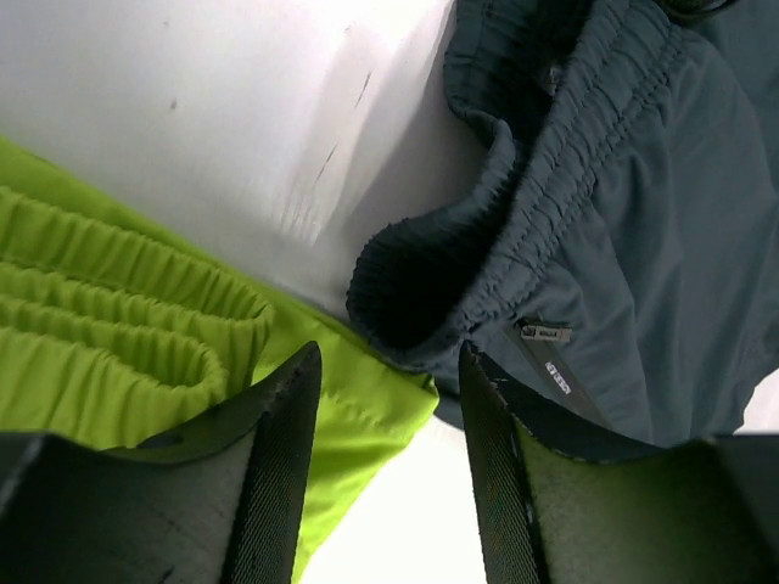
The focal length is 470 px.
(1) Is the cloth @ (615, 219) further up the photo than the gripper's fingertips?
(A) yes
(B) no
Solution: (A)
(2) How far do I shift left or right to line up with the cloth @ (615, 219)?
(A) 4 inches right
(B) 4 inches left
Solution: (A)
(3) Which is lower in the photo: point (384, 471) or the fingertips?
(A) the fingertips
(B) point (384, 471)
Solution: (B)
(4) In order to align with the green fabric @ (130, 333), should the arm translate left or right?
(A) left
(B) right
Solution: (A)
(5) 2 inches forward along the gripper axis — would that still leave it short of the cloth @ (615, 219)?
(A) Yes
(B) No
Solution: (A)
